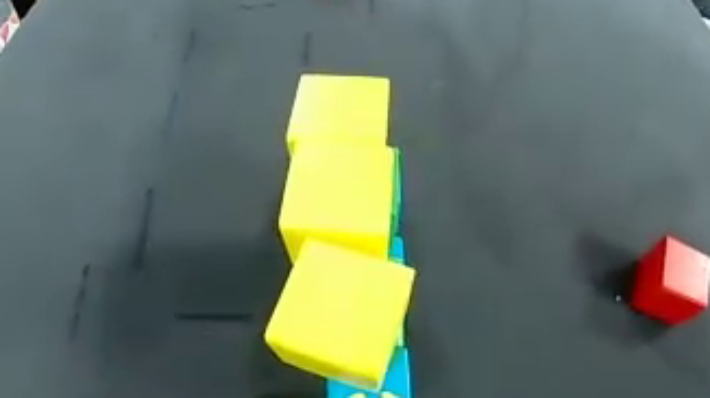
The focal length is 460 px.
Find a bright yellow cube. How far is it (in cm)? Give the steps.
Location: (343, 107)
Opposite edges: (292, 114), (388, 114)
Size in the image = 388 - 292 = 96 px
Real size ~ 3.1 cm
Distance = focal length * real size / size in the image = 460 * 3.1 / 96 = 14.9 cm
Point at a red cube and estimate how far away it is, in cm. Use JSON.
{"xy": [671, 275], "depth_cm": 18.3}
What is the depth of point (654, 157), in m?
0.254
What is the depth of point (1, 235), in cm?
21.7
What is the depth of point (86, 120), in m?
0.259
